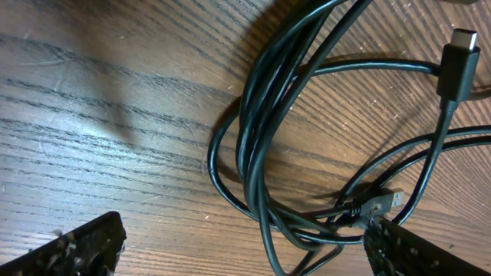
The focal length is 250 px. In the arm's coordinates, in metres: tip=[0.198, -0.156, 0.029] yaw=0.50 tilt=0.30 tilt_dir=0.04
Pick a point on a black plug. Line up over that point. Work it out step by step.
Black plug: pixel (458, 65)
Going straight down, the gripper lands at: (222, 158)
Gap right in the picture: about 0.100 m
Gap up in the picture: about 0.048 m
Picture right, in the arm's axes = (cos(yaw), sin(yaw)) = (cos(0.50), sin(0.50)) = (0.878, 0.479)
Picture up, in the arm's axes = (-sin(yaw), cos(yaw)) = (-0.479, 0.878)
Move = gap right * picture right + gap up * picture up = 0.100 * (0.878, 0.479) + 0.048 * (-0.479, 0.878) = (0.065, 0.090) m
New position = tip + move = (0.198, -0.156) + (0.065, 0.090) = (0.263, -0.066) m
Distance to move = sqrt(0.065^2 + 0.090^2) = 0.111 m
Already lined up (within 0.02 m)? 0.111 >= 0.02, so no
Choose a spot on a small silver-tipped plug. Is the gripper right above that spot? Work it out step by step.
Small silver-tipped plug: pixel (387, 201)
Going straight down, the gripper lands at: (222, 158)
Gap right in the picture: about 0.117 m
Gap up in the picture: about -0.057 m
Picture right, in the arm's axes = (cos(yaw), sin(yaw)) = (cos(0.50), sin(0.50)) = (0.878, 0.479)
Picture up, in the arm's axes = (-sin(yaw), cos(yaw)) = (-0.479, 0.878)
Move = gap right * picture right + gap up * picture up = 0.117 * (0.878, 0.479) + (-0.057) * (-0.479, 0.878) = (0.130, 0.006) m
New position = tip + move = (0.198, -0.156) + (0.130, 0.006) = (0.328, -0.150) m
Distance to move = sqrt(0.130^2 + 0.006^2) = 0.130 m
Lined up (within 0.02 m)? 0.130 >= 0.02, so no
